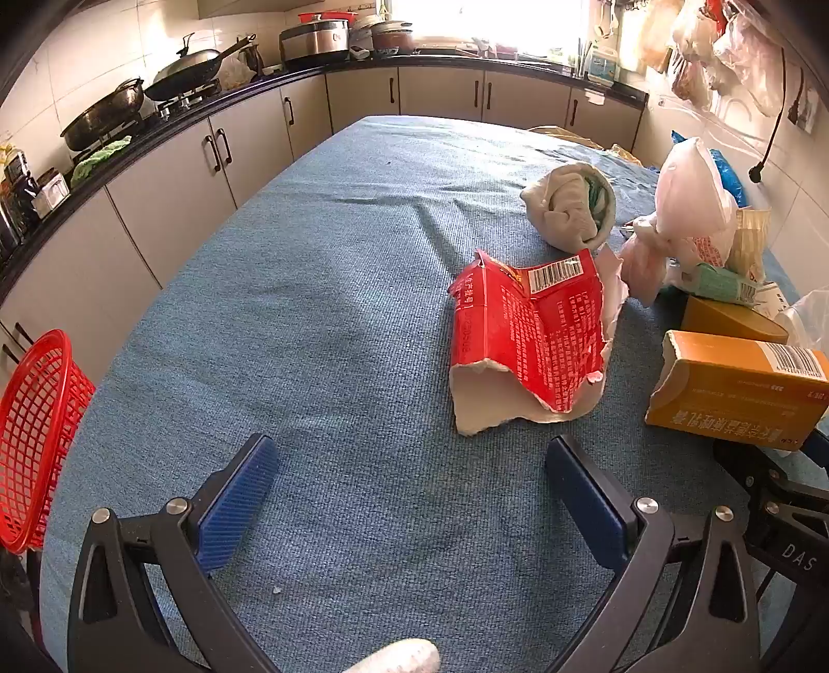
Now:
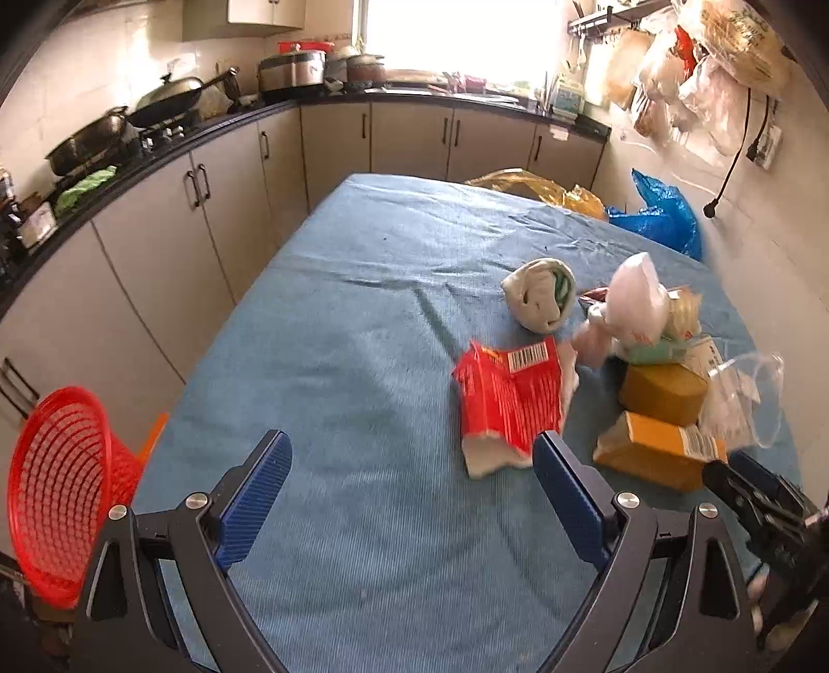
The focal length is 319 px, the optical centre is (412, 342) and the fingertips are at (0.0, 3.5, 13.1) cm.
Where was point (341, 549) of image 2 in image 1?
[278, 524]
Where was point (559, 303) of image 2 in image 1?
[596, 219]
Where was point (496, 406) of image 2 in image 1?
[506, 330]
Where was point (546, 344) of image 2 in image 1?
[580, 257]
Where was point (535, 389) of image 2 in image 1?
[565, 314]
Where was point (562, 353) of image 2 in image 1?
[603, 265]
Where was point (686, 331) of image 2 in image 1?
[752, 264]
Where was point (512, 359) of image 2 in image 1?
[534, 278]
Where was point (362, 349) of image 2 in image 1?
[336, 263]
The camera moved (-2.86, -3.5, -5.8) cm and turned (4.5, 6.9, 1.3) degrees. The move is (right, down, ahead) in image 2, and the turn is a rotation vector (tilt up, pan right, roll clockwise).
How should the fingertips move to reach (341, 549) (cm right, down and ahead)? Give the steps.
In image 1: (278, 524)
Lens distortion: too large to triangulate
Depth ≈ 13.8 cm
Right of the camera ≈ -3.7 cm
Down from the camera ≈ 10.8 cm
Offset = (right, down, depth) - fingertips = (-3.7, 10.8, 13.8) - (0.0, 3.5, 13.1) = (-3.7, 7.3, 0.7) cm
Would the fingertips close on that exact spot? no
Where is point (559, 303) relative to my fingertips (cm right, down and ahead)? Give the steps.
In image 1: (596, 219)
Lens distortion: too large to triangulate
Depth ≈ 24.5 cm
Right of the camera ≈ 12.4 cm
Down from the camera ≈ -3.3 cm
Offset = (right, down, depth) - fingertips = (12.4, -3.3, 24.5) - (0.0, 3.5, 13.1) = (12.4, -6.8, 11.4) cm
Would the fingertips close on that exact spot? no
